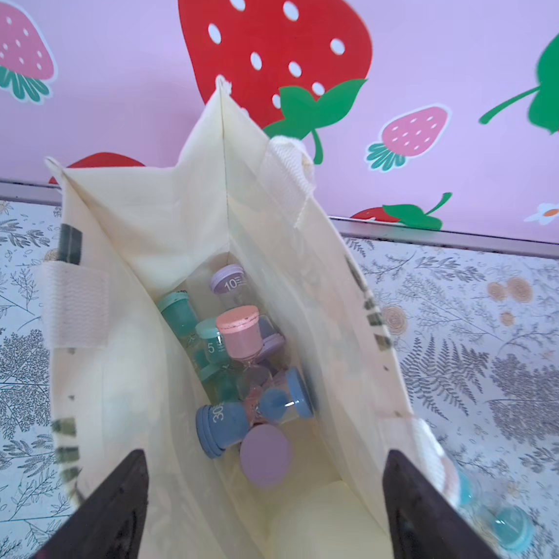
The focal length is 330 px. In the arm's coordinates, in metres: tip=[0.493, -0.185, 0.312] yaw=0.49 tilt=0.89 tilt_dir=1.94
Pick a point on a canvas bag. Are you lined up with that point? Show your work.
Canvas bag: at (149, 222)
Where the gripper would land if lowered vertically: (234, 441)
Gap right in the image: about -0.066 m
Gap up in the image: about 0.125 m
Image right, in the arm's axes = (cos(yaw), sin(yaw)) = (cos(0.49), sin(0.49)) = (0.882, 0.471)
Image up, in the arm's axes = (-sin(yaw), cos(yaw)) = (-0.471, 0.882)
Move = gap right * image right + gap up * image up = -0.066 * (0.882, 0.471) + 0.125 * (-0.471, 0.882) = (-0.117, 0.079) m
Goal = tip + move = (0.493, -0.185) + (-0.117, 0.079) = (0.376, -0.106) m
Distance to move = sqrt((-0.117)^2 + 0.079^2) = 0.141 m
Lined up (within 0.02 m)? 0.141 >= 0.02, so no
